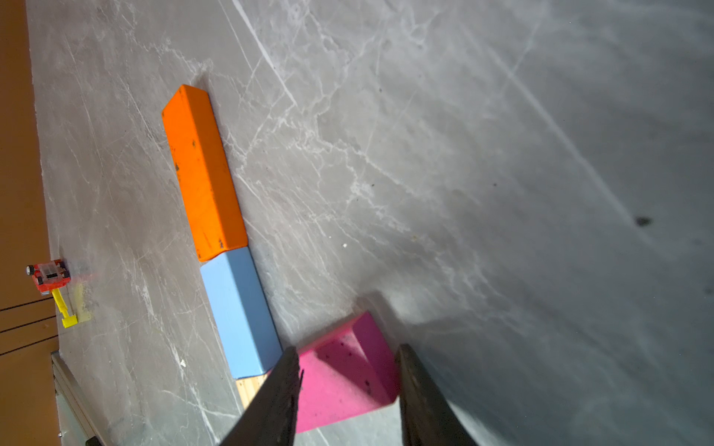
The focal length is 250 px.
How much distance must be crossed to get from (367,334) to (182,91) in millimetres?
150

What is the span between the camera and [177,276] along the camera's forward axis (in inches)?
7.38

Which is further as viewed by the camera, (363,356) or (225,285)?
(225,285)

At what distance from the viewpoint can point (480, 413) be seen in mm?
87

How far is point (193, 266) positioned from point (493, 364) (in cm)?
18.2

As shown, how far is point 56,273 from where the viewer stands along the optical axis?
13.25 inches

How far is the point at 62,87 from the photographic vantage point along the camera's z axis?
284 millimetres

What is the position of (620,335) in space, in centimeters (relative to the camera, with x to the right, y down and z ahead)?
(7.3, 2.9, 6.7)

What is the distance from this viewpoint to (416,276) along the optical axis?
94 mm

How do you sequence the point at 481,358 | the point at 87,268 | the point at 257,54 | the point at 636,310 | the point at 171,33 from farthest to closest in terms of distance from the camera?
1. the point at 87,268
2. the point at 171,33
3. the point at 257,54
4. the point at 481,358
5. the point at 636,310

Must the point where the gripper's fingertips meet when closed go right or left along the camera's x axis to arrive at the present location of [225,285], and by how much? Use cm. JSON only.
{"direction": "left", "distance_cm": 6.5}

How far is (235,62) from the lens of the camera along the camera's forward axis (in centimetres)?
13.3

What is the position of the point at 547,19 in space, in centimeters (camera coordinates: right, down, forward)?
(5.4, -5.1, 6.8)

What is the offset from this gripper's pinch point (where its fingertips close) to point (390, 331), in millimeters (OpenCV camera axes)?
(16, -8, 6)

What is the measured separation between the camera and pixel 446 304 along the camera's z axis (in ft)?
0.29

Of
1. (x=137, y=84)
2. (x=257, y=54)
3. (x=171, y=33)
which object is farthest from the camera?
(x=137, y=84)

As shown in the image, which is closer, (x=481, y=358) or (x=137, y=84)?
(x=481, y=358)

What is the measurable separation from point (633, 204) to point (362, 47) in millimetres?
95

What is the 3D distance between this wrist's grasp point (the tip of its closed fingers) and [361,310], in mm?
19

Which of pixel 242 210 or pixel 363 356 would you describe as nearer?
pixel 363 356

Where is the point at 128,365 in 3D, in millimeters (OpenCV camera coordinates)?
(-228, 143, 258)

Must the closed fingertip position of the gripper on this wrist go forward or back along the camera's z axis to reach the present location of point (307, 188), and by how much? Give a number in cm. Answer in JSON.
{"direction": "forward", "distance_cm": 2.1}

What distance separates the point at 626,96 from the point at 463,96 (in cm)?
3.8

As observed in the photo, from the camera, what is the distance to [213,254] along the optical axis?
134 mm

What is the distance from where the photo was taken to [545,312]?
0.07 metres

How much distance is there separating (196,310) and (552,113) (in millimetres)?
217

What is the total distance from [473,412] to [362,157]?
96 mm
